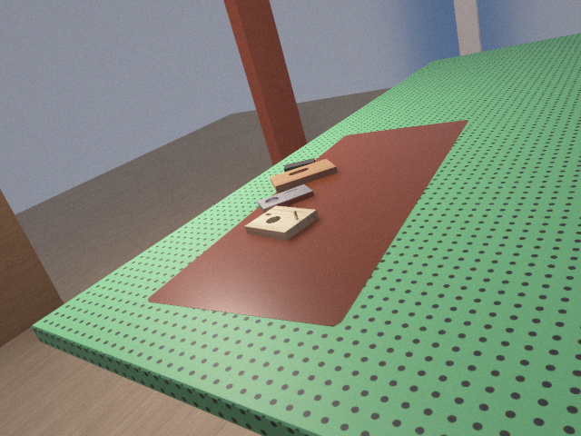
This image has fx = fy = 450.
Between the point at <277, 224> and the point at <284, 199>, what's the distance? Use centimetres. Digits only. 10.9
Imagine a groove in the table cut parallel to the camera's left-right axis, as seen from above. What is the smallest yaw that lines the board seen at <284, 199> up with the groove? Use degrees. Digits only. 17
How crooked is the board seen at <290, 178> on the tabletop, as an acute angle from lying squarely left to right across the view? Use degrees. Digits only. 12
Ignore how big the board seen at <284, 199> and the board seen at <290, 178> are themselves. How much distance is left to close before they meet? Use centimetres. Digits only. 3.0
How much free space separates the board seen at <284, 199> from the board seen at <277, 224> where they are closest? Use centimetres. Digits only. 1.4
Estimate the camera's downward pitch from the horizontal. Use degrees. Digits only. 22
